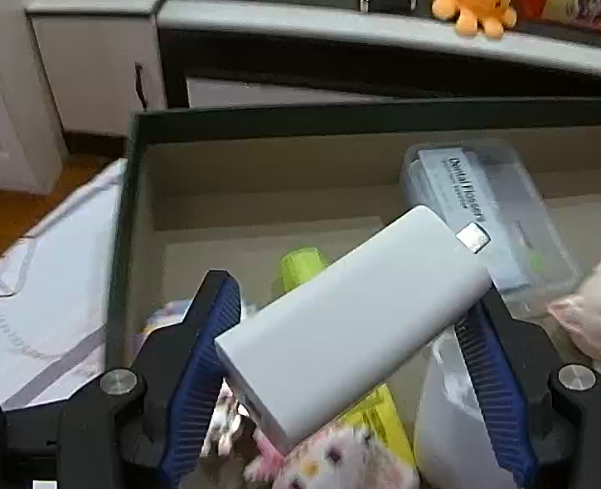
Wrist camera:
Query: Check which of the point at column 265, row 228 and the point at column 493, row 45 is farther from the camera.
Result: The point at column 493, row 45.
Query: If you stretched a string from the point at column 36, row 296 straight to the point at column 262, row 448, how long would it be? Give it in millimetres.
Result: Roughly 127mm.
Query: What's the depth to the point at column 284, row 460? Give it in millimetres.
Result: Roughly 160mm.
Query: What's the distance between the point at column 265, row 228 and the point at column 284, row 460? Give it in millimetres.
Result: Roughly 115mm.
